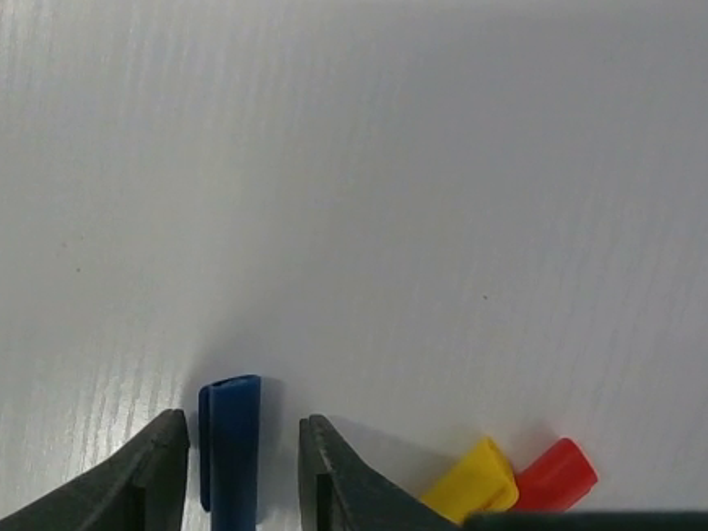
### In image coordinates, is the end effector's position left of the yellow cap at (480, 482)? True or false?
True

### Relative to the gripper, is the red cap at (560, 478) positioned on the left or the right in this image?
Right

